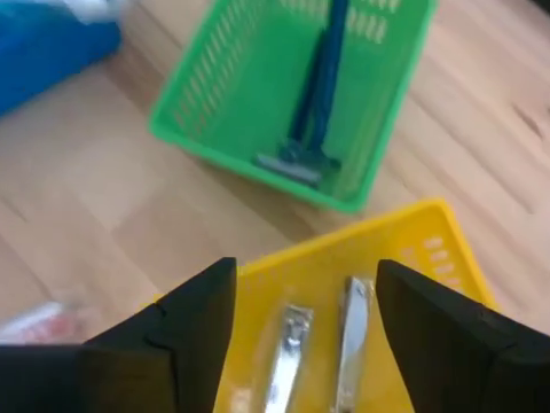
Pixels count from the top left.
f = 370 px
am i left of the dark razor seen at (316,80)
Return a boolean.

true

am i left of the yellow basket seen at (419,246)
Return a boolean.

true

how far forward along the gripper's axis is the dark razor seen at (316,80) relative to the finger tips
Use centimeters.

16.4 centimeters forward.

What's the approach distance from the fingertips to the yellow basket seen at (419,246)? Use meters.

I'd say 0.082 meters.

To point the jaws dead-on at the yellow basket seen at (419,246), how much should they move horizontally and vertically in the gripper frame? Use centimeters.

The gripper should go 6.4 centimeters right and 3.2 centimeters down.

